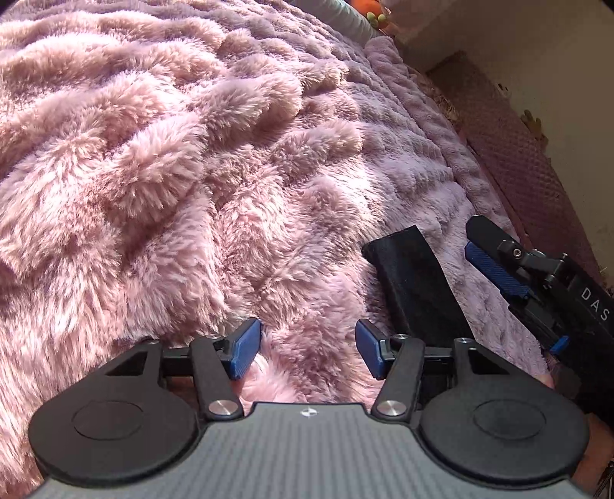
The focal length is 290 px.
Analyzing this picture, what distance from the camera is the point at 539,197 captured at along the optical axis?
1419 millimetres

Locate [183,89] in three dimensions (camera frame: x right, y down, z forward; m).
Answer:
(-0.100, -0.135, 0.187)

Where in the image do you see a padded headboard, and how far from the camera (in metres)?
(537, 184), 1.409 metres

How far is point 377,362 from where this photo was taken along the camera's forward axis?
103 millimetres

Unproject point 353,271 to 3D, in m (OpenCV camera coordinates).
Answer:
(0.032, 0.010, 0.207)

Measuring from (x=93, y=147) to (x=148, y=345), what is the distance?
0.110 metres

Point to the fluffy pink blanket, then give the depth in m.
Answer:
[191, 172], 0.147 m

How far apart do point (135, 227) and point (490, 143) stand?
2037mm

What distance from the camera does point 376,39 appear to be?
941 mm

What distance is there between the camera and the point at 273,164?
22.3 cm

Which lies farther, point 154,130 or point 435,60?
point 435,60

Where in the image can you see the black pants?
[416, 284]

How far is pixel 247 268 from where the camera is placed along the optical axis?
163mm

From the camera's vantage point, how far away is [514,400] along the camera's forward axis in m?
0.053

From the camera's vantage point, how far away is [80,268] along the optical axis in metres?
0.092

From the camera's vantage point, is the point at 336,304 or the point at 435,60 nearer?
the point at 336,304

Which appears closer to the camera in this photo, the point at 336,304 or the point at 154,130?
the point at 154,130

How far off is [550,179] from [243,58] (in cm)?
204.0

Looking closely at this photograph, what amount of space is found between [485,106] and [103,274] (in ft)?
7.067

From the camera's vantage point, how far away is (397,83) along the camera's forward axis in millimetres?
855
